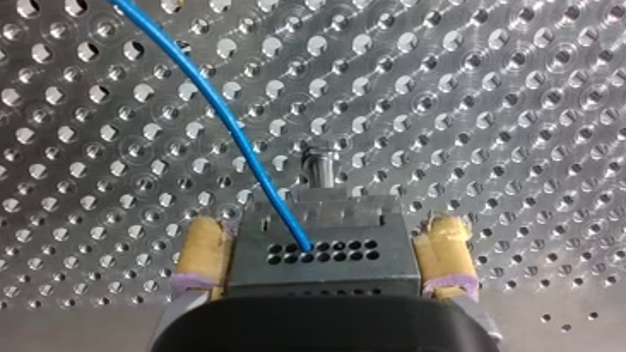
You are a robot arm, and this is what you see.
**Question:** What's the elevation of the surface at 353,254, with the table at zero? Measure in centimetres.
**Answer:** Approx. 12.5 cm.

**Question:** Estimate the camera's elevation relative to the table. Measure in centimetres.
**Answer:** Approx. 22.0 cm.

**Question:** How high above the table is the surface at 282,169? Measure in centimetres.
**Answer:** Approx. 0.0 cm.

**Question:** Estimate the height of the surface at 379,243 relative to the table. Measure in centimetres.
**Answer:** Approx. 12.2 cm.

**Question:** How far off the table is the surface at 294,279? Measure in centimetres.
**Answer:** Approx. 13.1 cm.

